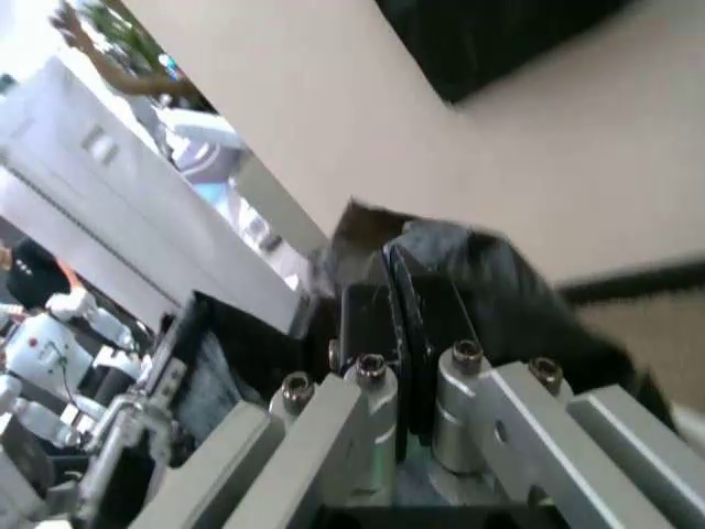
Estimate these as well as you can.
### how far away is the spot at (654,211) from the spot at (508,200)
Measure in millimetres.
Close to 188 mm.

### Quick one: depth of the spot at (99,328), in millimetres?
Depth: 2159 mm.

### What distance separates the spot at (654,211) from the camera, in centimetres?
Its depth is about 48.0 cm.

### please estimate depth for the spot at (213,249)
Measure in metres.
Roughly 1.250 m from the viewpoint.

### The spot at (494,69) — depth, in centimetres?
It's about 38.9 cm away.

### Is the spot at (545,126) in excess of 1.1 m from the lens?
No.

